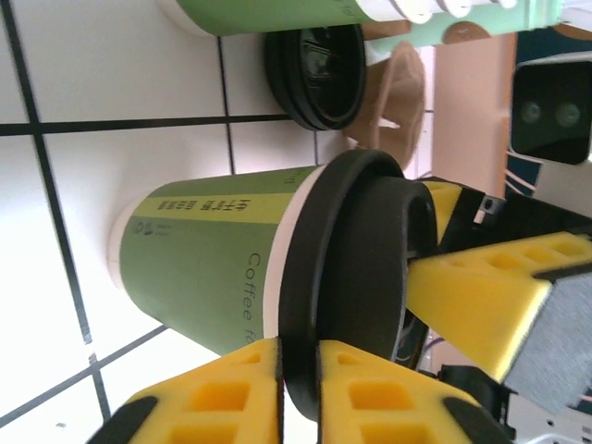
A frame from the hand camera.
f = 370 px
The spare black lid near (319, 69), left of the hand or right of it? Right
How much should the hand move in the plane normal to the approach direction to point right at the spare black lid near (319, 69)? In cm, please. 1.5 cm right, 5.6 cm up
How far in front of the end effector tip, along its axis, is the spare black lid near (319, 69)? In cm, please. About 20.7 cm
